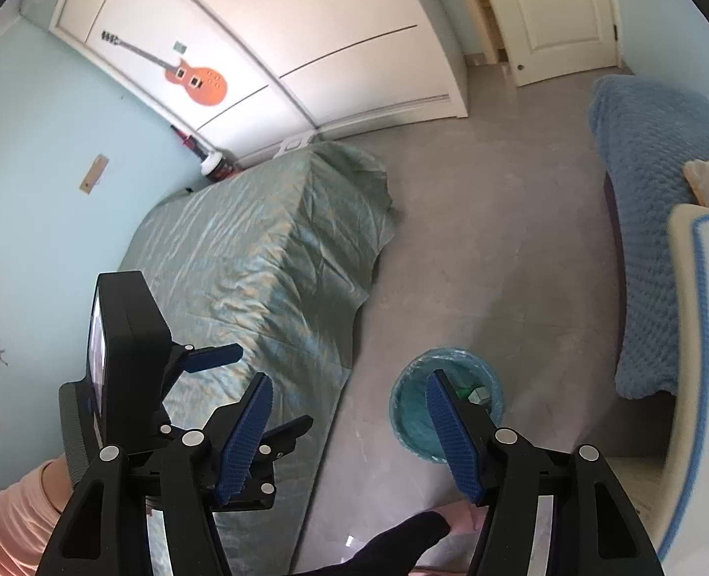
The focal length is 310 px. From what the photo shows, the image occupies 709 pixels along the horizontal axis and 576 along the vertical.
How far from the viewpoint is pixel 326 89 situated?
122.5 centimetres

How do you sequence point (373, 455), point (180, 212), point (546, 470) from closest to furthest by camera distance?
point (546, 470) < point (373, 455) < point (180, 212)

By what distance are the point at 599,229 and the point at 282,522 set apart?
51.19 inches

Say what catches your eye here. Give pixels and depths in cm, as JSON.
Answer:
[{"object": "white wardrobe", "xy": [294, 43], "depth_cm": 98.9}, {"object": "guitar sticker", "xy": [196, 80], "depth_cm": 117.4}]

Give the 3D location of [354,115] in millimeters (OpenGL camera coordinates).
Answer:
(5, 865, -1357)

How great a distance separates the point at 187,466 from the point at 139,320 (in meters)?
0.07

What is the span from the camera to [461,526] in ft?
1.80

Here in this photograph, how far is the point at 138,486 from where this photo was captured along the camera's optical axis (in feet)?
0.19

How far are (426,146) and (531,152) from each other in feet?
1.47

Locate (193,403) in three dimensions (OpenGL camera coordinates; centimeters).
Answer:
(-38.5, -27.3, -62.2)

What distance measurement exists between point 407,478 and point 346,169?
3.028 ft

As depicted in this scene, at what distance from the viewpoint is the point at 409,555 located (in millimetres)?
379

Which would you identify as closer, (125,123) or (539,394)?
(539,394)

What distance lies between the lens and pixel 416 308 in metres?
0.92

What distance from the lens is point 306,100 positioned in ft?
4.28

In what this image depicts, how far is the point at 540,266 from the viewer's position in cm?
78.0

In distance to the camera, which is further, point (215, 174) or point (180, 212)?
point (215, 174)

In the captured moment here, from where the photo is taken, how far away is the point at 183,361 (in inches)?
7.78
